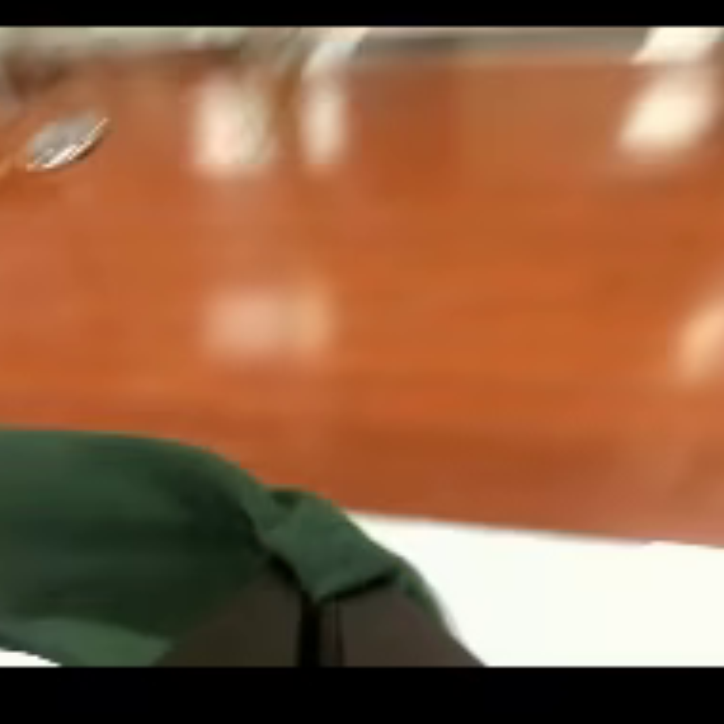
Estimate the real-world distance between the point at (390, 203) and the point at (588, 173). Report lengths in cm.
Around 20.0 cm.
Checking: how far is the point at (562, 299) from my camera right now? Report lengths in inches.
30.7 in.
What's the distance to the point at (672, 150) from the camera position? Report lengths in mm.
I'd say 916 mm.
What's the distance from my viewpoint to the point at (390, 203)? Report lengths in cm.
It's 90.3 cm away.
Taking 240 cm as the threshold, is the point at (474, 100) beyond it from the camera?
no
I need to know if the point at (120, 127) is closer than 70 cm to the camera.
no
